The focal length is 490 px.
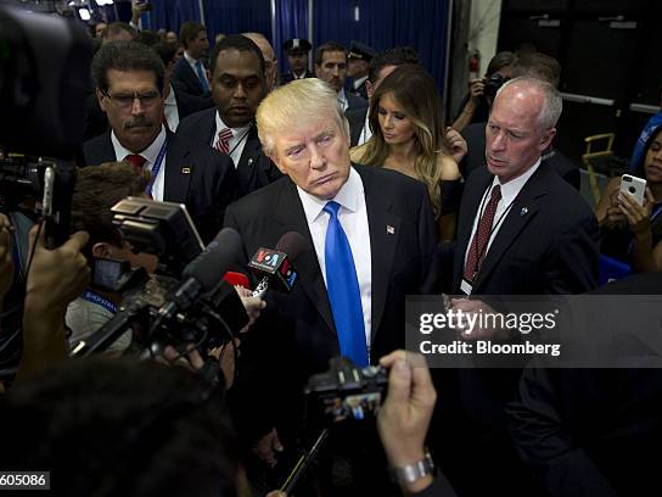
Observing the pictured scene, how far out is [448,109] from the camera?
31.6 feet

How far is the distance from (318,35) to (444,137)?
23.8 ft

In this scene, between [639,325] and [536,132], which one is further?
[536,132]

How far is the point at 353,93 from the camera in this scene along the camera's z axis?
5.12m

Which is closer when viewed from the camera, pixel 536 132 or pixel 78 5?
pixel 536 132

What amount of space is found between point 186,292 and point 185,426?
0.36 metres

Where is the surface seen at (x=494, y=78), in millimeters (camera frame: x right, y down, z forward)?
(1207, -1251, 3603)

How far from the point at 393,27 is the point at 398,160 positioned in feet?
24.9

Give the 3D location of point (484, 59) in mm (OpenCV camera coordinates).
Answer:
(2663, -3272, 8453)

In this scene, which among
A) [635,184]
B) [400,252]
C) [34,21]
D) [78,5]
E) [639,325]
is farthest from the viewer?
[78,5]

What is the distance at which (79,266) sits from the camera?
3.78ft

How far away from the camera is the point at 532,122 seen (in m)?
2.00

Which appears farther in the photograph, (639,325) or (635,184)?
(635,184)

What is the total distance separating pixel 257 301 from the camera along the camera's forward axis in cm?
128

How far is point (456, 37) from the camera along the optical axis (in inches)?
362

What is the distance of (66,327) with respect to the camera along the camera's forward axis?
4.30 ft

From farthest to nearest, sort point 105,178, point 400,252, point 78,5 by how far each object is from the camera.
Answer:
1. point 78,5
2. point 400,252
3. point 105,178

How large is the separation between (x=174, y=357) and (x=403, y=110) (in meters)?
1.98

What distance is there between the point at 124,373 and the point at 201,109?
3927 mm

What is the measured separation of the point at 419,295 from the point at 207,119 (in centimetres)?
197

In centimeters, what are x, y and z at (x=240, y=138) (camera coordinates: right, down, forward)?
(-54, -66, 294)

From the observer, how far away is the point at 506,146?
79.6 inches

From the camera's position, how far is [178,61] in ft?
18.9
